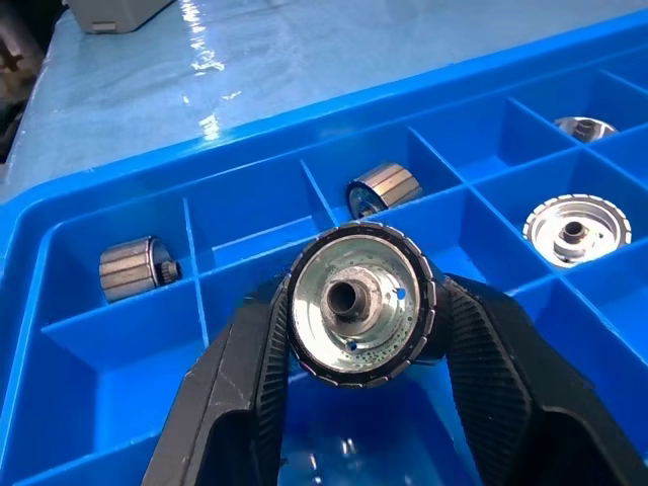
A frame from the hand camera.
Question: whether the spot at (352, 224) is farther from the viewer than the spot at (179, 162)
Format: JSON
Answer: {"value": false}

Question: Which is further off, the spot at (25, 115) or the spot at (55, 64)? Format: JSON
Answer: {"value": "spot at (55, 64)"}

Question: In this picture, how far from the camera is the spot at (575, 125) in centimeters? Format: JSON
Answer: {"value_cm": 19.6}

Question: Distance of the spot at (175, 241) from the lens in centimeters? Format: JSON
Answer: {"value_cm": 18.2}

Question: Compute the depth of the spot at (477, 186) in camera coordinates. Measure in centimeters. Format: JSON
Answer: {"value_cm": 16.5}

Question: In three-dimensional space, how far apart are the spot at (175, 241) and the spot at (25, 115) in centimeters? Format: JSON
Answer: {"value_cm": 30.8}

